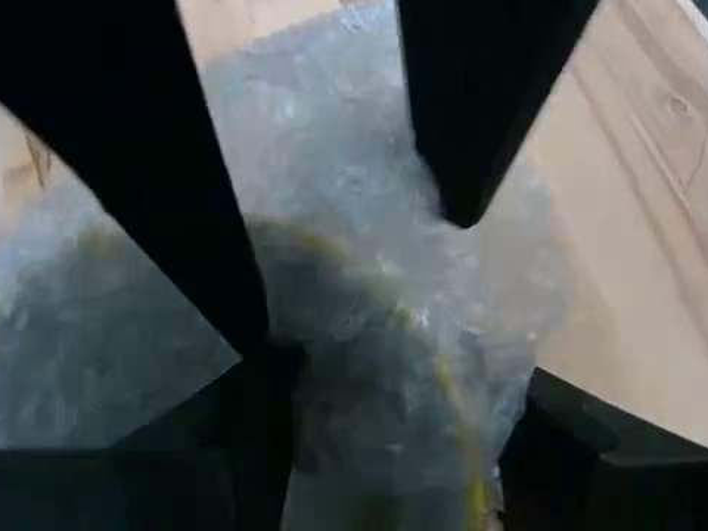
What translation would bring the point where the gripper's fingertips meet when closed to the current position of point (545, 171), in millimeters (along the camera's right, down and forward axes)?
(68, -57, 81)

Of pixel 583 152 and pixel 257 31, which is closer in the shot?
pixel 583 152

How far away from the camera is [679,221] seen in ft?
0.586

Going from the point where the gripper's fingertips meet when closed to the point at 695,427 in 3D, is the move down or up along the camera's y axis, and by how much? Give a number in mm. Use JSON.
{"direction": "down", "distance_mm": 33}

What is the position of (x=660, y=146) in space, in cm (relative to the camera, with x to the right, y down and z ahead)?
(12.0, -4.7, 18.9)

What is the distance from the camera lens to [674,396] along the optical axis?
6.29 inches

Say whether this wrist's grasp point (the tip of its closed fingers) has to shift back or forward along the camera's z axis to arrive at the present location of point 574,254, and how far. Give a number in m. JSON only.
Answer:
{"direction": "forward", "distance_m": 0.069}

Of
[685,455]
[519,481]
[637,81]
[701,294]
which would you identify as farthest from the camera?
[637,81]

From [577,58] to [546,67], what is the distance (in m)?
0.169

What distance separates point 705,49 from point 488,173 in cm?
19.0

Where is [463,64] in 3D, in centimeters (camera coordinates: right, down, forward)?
(1.6, -3.0, 7.2)

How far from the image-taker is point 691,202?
181mm

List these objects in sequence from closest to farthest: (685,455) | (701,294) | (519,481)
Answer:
(685,455)
(519,481)
(701,294)

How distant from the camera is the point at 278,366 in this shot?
0.083 meters

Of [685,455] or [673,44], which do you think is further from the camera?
[673,44]

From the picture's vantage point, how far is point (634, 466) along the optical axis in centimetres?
5.4

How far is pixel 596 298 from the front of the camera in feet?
0.566

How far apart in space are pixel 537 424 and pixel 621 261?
0.127 meters

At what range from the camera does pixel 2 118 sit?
22.1 cm

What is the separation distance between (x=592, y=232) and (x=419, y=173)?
0.392 feet

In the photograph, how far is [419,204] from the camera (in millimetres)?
87

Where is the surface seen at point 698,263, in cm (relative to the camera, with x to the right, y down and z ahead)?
(12.3, -0.1, 17.3)

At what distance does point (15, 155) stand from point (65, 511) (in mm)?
235

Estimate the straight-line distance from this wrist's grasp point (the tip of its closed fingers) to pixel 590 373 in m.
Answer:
0.093

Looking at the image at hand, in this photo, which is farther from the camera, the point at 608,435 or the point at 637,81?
the point at 637,81

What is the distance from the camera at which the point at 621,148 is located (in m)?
0.191

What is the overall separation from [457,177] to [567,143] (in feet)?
0.438
